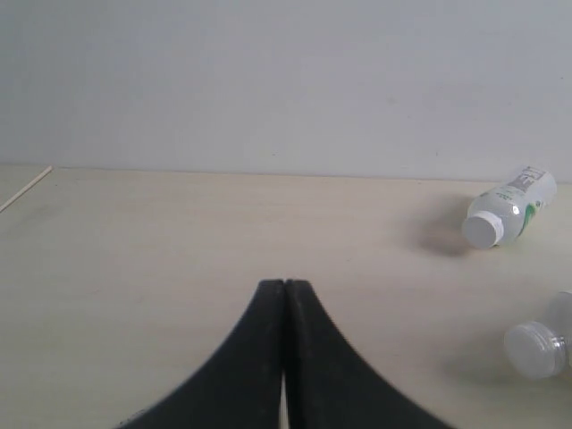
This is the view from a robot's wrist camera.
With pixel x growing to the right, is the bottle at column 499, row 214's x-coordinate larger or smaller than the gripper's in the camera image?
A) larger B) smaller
A) larger
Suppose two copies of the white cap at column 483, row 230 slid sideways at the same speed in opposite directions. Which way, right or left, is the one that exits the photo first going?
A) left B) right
B) right
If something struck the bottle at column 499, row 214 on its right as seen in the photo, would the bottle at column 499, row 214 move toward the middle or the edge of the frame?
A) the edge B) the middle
B) the middle
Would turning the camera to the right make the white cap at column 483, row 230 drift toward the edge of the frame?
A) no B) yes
A) no
